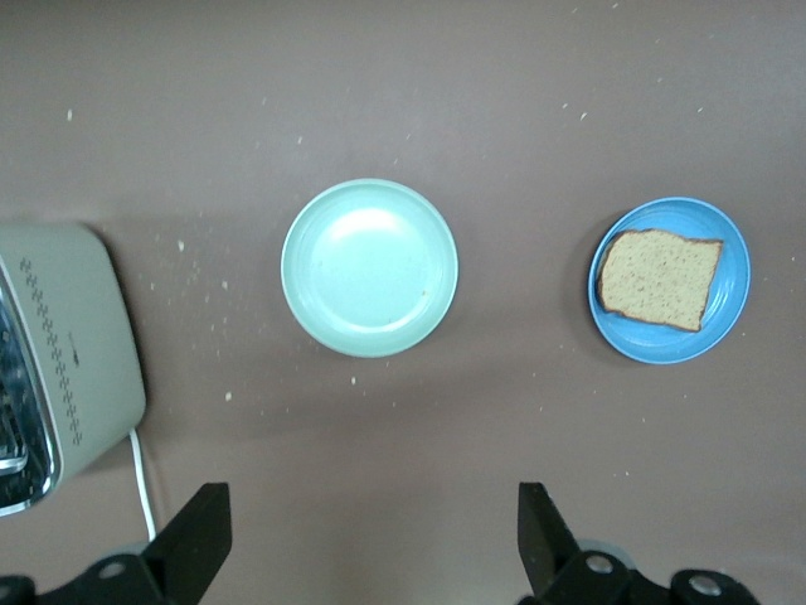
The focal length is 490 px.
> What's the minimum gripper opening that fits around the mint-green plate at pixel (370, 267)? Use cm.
20.0 centimetres
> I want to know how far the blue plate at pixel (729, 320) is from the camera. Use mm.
581 millimetres
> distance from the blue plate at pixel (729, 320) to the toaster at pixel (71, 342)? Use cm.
70.7 centimetres
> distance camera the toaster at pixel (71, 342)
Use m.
0.440 metres
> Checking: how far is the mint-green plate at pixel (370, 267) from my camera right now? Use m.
0.567 metres
